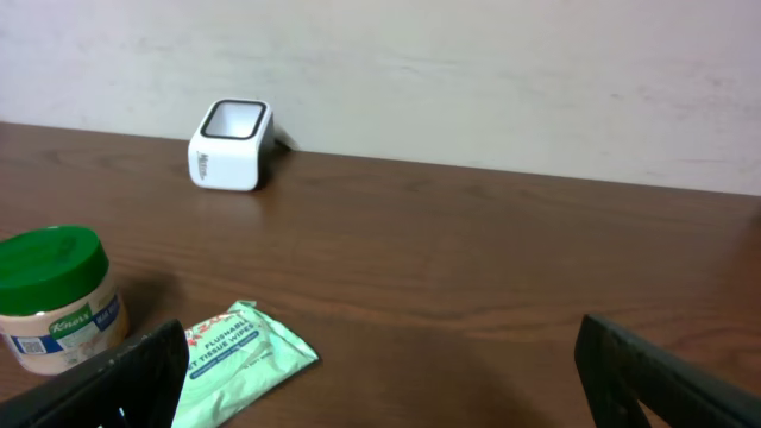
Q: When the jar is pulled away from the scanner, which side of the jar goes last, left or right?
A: right
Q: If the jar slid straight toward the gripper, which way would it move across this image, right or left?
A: right
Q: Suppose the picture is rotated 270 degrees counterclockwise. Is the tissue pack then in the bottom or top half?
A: top
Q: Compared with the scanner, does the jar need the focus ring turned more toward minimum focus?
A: yes
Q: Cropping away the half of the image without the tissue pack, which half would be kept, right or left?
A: left
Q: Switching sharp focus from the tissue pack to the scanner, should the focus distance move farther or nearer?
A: farther
